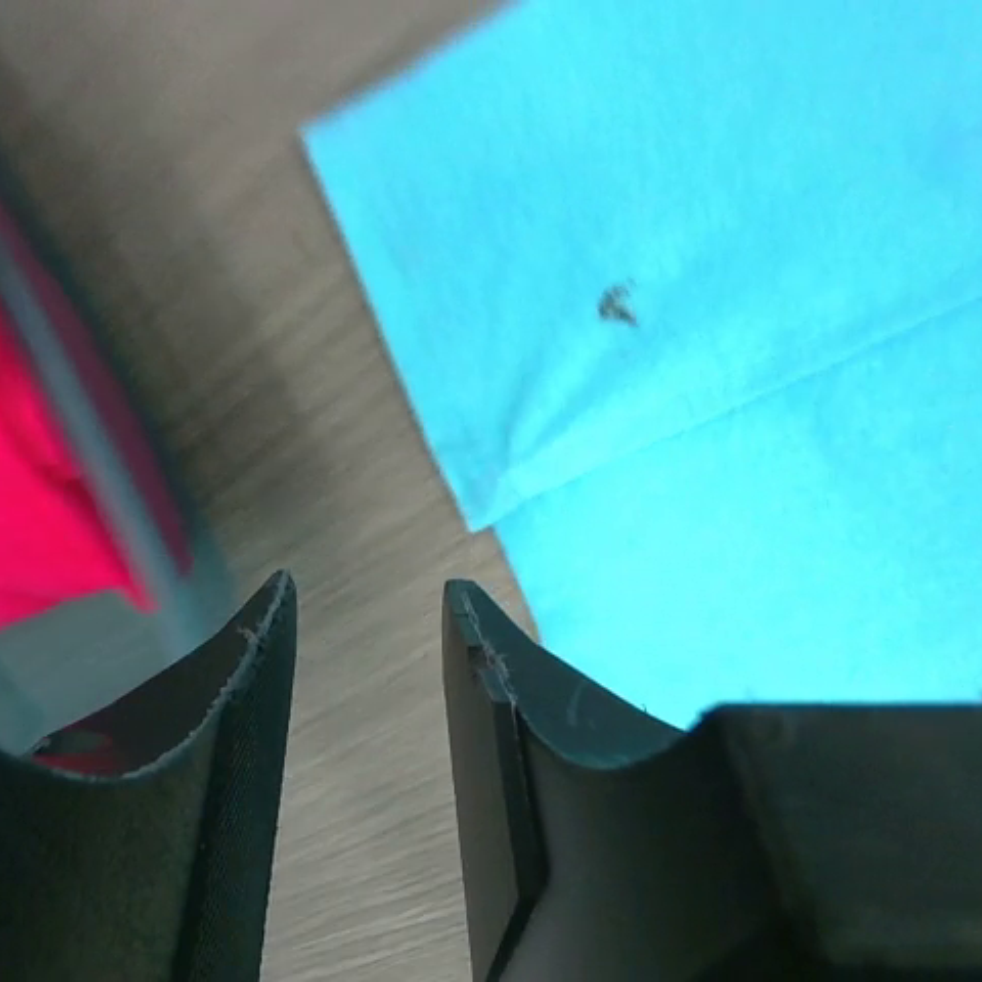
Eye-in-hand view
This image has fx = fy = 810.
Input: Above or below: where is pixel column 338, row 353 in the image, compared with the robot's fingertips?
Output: above
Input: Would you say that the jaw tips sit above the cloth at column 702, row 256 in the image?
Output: no
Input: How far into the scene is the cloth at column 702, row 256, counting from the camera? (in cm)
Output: 22.1 centimeters
